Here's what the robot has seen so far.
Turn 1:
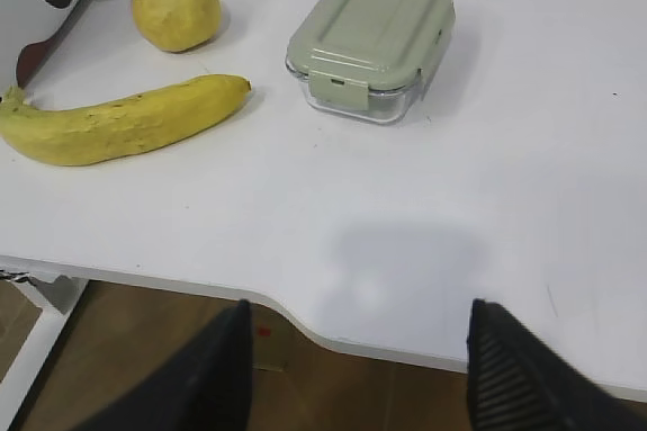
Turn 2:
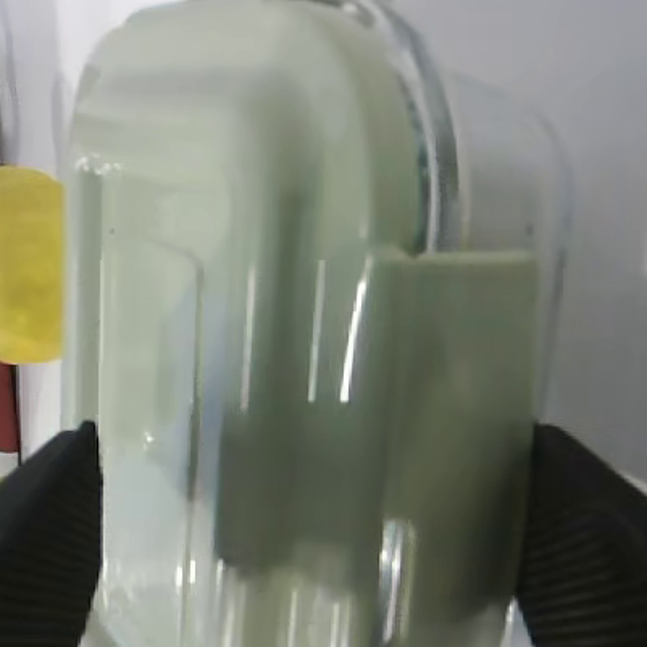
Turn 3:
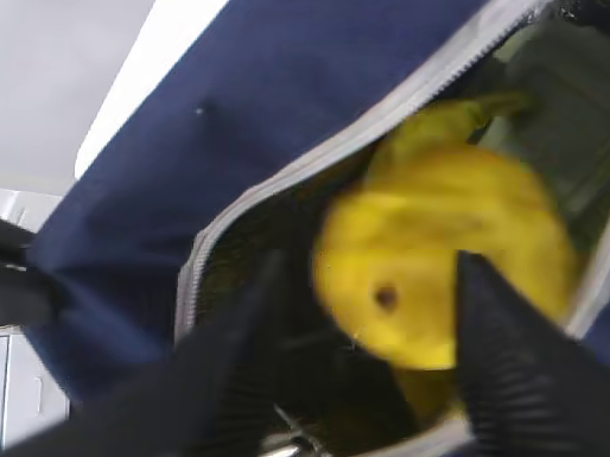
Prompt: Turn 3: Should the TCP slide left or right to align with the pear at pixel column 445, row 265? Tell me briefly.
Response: right

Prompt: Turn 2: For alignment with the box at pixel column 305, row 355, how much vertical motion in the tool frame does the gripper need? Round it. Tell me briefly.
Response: Target offset 3cm up.

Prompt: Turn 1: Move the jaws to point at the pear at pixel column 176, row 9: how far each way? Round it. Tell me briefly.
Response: You'd go 14cm to the left and 4cm up.

